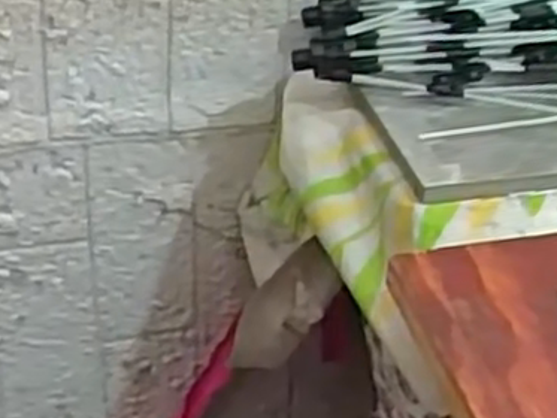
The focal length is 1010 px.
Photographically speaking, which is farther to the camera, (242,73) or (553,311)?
(242,73)

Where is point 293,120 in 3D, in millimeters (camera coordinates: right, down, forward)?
(9, -53, 606)

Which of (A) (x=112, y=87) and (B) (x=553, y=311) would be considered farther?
(A) (x=112, y=87)

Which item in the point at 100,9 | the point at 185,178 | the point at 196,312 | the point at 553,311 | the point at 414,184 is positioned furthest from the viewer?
the point at 196,312

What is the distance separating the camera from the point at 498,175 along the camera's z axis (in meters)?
0.527

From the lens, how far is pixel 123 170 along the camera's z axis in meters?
0.689

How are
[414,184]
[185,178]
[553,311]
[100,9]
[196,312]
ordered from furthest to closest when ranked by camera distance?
[196,312] > [185,178] > [100,9] > [414,184] > [553,311]

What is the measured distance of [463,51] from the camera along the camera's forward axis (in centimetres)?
57.5

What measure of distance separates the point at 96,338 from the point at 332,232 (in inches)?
11.04

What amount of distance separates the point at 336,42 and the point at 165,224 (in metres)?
0.210

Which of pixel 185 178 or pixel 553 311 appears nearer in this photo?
pixel 553 311

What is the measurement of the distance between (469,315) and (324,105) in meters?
0.211

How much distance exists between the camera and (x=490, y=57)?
577 millimetres

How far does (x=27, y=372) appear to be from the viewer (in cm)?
77.0

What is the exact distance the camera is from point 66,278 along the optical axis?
730 mm

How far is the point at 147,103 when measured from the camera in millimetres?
660

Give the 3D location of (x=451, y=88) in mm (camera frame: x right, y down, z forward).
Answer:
(99, -69, 577)

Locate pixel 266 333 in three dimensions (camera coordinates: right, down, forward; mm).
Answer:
(-8, 80, 655)

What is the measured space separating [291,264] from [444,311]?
20.6cm

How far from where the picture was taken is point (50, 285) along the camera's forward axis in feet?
2.394

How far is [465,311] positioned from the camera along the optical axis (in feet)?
1.401

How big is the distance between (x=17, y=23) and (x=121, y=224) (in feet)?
0.555
